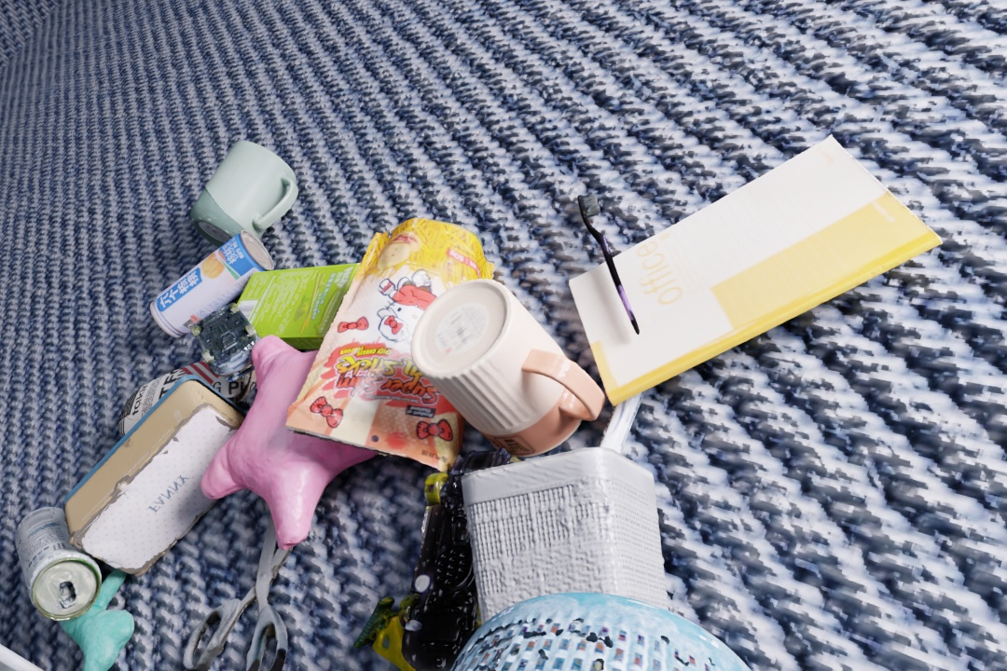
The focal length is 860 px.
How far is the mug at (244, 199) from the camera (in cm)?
96.1
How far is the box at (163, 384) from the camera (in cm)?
83.8
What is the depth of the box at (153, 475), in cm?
75.3
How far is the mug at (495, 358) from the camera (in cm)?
57.0
